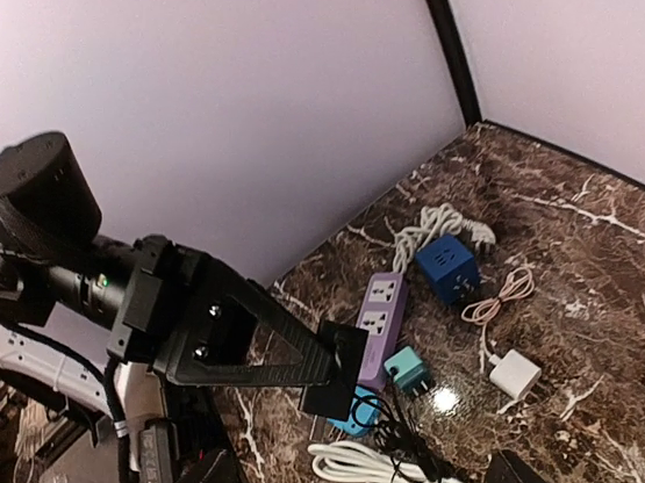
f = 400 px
Along the image's vertical axis, the plug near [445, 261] is displaced from the white charger in this direction: up.
To bring the plug to the horizontal middle of the image, push it to the left.
Horizontal centring requires the white charger to move toward the left.
